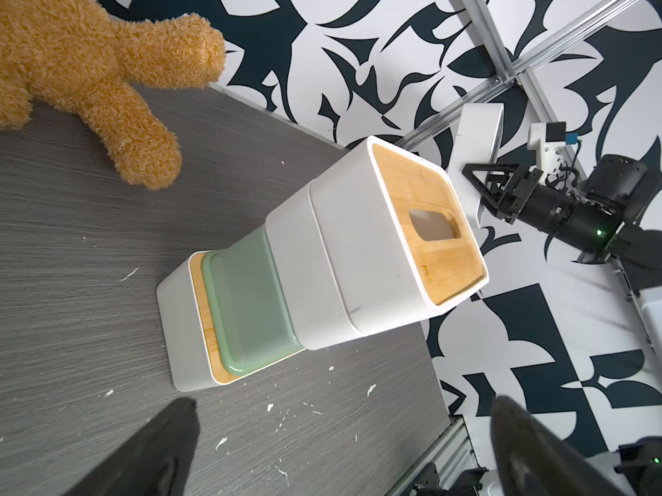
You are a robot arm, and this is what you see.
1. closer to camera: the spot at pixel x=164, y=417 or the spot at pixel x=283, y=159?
the spot at pixel x=164, y=417
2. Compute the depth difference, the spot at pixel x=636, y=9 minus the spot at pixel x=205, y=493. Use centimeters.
29.4cm
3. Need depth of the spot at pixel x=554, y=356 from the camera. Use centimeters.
69.7cm
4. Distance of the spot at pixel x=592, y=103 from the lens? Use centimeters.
67.7cm
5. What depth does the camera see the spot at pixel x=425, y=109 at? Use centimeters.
85.3cm
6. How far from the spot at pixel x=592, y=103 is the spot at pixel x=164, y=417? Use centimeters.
94.1cm
